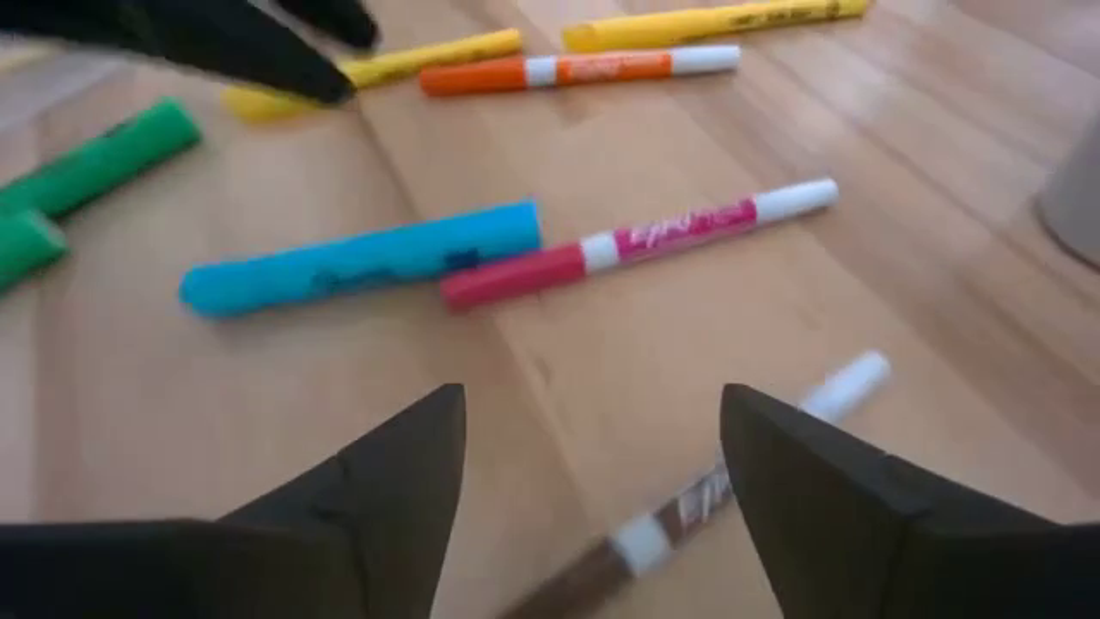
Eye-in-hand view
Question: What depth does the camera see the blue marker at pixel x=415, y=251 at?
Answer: 0.179 metres.

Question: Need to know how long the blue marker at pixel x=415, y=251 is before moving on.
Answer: 0.116 metres.

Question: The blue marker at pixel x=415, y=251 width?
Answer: 0.017 metres.

